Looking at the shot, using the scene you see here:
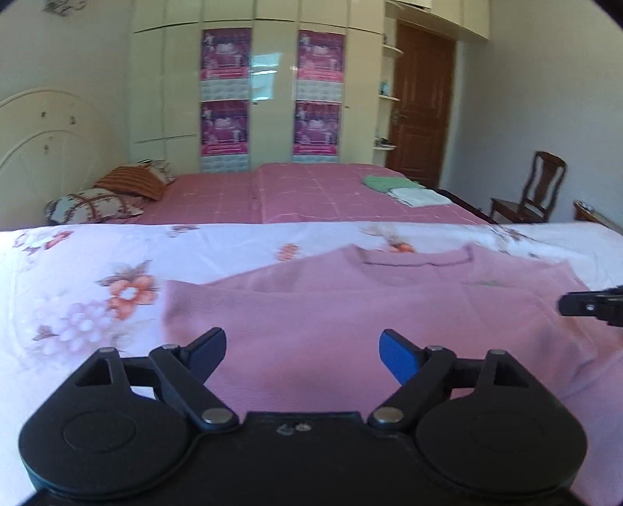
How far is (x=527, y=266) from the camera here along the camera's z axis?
313 mm

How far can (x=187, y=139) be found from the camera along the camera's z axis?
2002mm

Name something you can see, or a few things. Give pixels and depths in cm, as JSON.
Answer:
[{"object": "wooden chair", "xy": [534, 190], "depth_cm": 190.7}, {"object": "pink long-sleeved shirt", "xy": [331, 296], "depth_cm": 25.0}, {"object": "floral sheet", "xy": [97, 273], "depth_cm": 25.5}]

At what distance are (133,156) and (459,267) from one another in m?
2.419

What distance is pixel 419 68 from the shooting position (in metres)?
2.394

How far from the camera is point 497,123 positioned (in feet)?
7.127

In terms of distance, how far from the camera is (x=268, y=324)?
0.712 ft

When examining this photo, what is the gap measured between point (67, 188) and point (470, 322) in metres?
1.562

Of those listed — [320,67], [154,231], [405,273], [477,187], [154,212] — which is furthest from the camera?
[477,187]

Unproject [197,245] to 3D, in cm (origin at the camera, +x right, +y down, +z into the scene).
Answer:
(-12.1, -2.2, 31.5)

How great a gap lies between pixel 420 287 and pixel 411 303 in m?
0.032

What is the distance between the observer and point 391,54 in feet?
7.077

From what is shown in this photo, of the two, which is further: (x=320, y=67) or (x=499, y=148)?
(x=499, y=148)

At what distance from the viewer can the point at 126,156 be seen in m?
1.792

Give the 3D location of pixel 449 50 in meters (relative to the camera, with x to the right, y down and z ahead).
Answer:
(1.625, -2.409, 2.298)

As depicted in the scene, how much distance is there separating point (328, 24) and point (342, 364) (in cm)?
249.7

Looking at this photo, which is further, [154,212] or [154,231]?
[154,212]

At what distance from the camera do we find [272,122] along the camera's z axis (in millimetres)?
2093
